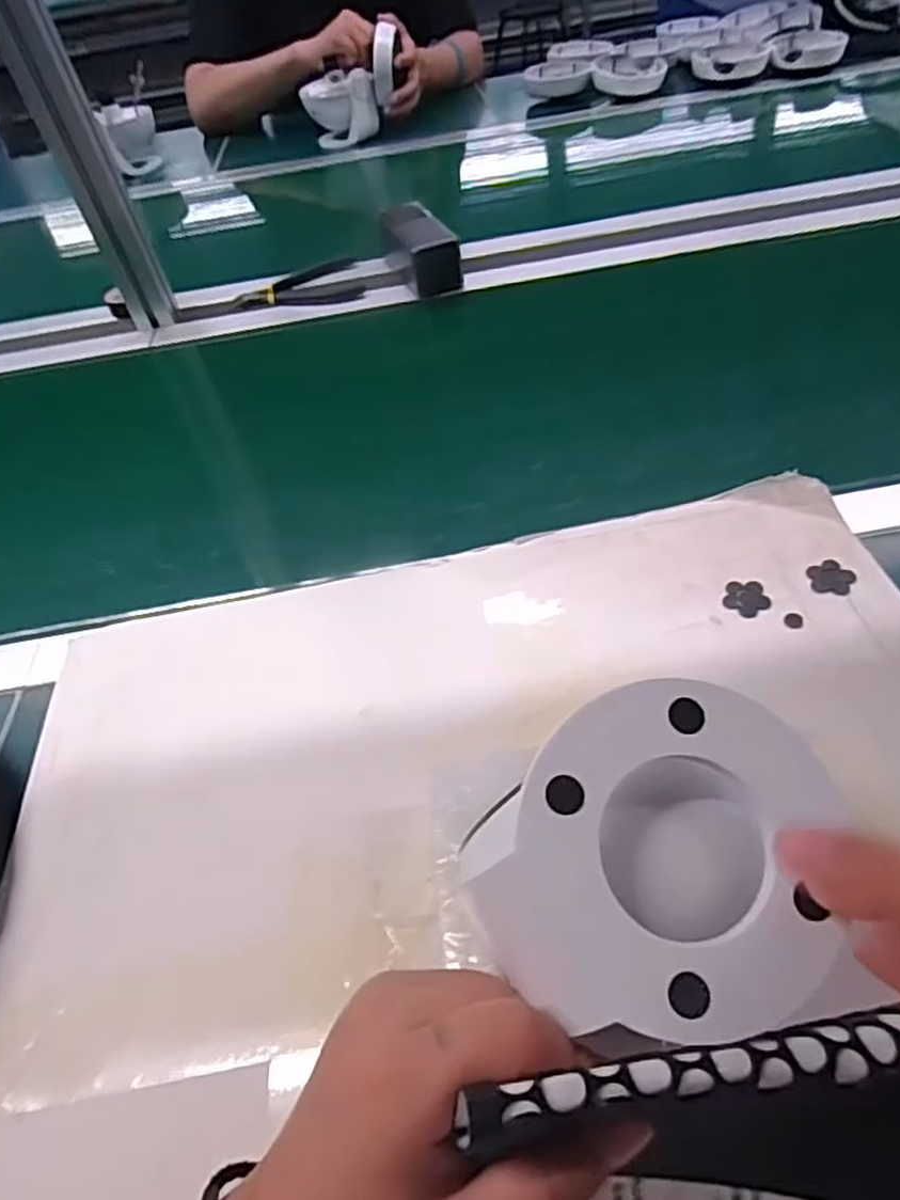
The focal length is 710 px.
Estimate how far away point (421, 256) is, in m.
0.74
